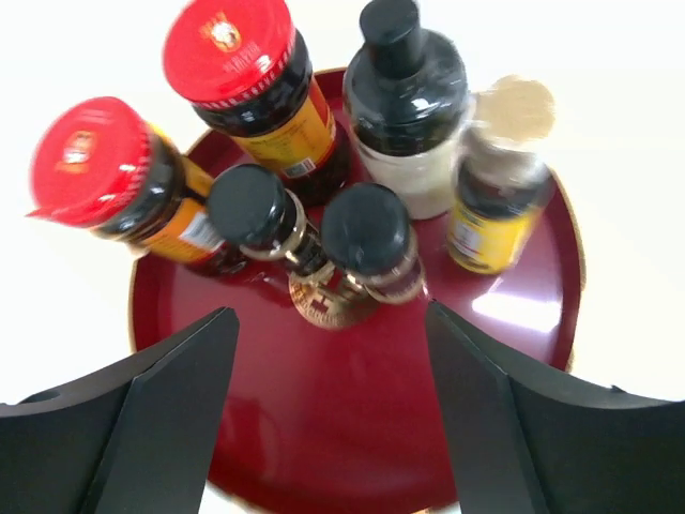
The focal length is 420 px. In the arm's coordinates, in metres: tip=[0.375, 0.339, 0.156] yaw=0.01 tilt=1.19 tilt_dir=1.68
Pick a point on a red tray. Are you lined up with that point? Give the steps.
Red tray: at (332, 427)
Where the gripper would land if lowered vertically: (389, 349)
Error right in the picture ≈ -0.038 m
Error up in the picture ≈ -0.048 m
Picture right, in the arm's axes = (cos(yaw), sin(yaw)) = (cos(0.01), sin(0.01)) = (1.000, 0.010)
Picture up, in the arm's axes = (-sin(yaw), cos(yaw)) = (-0.010, 1.000)
Move = error right * picture right + error up * picture up = -0.038 * (1.000, 0.010) + (-0.048) * (-0.010, 1.000) = (-0.038, -0.048) m
New position = tip + move = (0.375, 0.339) + (-0.038, -0.048) = (0.337, 0.291) m
Distance to move = sqrt((-0.038)^2 + (-0.048)^2) = 0.061 m
Lined up (within 0.02 m)? 0.061 >= 0.02, so no
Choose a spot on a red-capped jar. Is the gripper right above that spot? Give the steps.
Red-capped jar: at (237, 56)
Where the gripper would land if lowered vertically: (389, 349)
Error right in the picture ≈ -0.040 m
Error up in the picture ≈ 0.115 m
Picture right, in the arm's axes = (cos(yaw), sin(yaw)) = (cos(0.01), sin(0.01)) = (1.000, 0.010)
Picture up, in the arm's axes = (-sin(yaw), cos(yaw)) = (-0.010, 1.000)
Move = error right * picture right + error up * picture up = -0.040 * (1.000, 0.010) + 0.115 * (-0.010, 1.000) = (-0.041, 0.115) m
New position = tip + move = (0.375, 0.339) + (-0.041, 0.115) = (0.334, 0.454) m
Distance to move = sqrt((-0.041)^2 + 0.115^2) = 0.122 m
Lined up (within 0.02 m)? 0.122 >= 0.02, so no
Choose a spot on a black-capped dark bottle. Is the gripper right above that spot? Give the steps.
Black-capped dark bottle: at (405, 90)
Where the gripper would land if lowered vertically: (389, 349)
Error right in the picture ≈ 0.030 m
Error up in the picture ≈ 0.098 m
Picture right, in the arm's axes = (cos(yaw), sin(yaw)) = (cos(0.01), sin(0.01)) = (1.000, 0.010)
Picture up, in the arm's axes = (-sin(yaw), cos(yaw)) = (-0.010, 1.000)
Move = error right * picture right + error up * picture up = 0.030 * (1.000, 0.010) + 0.098 * (-0.010, 1.000) = (0.029, 0.098) m
New position = tip + move = (0.375, 0.339) + (0.029, 0.098) = (0.404, 0.437) m
Distance to move = sqrt(0.029^2 + 0.098^2) = 0.102 m
Lined up (within 0.02 m)? 0.102 >= 0.02, so no
